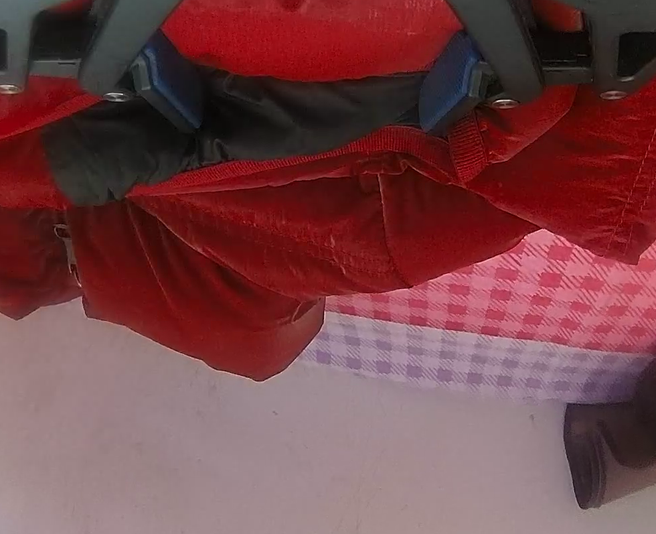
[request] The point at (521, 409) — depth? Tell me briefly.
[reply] 39.4 centimetres.
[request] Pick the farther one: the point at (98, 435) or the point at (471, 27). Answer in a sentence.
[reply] The point at (98, 435) is deeper.
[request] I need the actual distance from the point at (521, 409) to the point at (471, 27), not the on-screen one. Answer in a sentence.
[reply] The distance is about 38.7 centimetres.
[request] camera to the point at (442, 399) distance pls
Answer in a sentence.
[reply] That's 40.3 centimetres.
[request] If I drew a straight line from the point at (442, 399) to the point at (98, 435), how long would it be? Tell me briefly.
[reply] Just about 29.6 centimetres.
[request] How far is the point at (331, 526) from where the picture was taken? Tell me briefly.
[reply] Depth: 36.0 centimetres.
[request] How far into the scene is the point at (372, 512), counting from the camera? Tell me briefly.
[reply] Roughly 36.4 centimetres.
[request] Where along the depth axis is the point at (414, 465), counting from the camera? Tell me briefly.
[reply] 38.0 centimetres, roughly.
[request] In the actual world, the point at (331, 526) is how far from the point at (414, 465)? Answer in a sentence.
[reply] I get 8.3 centimetres.
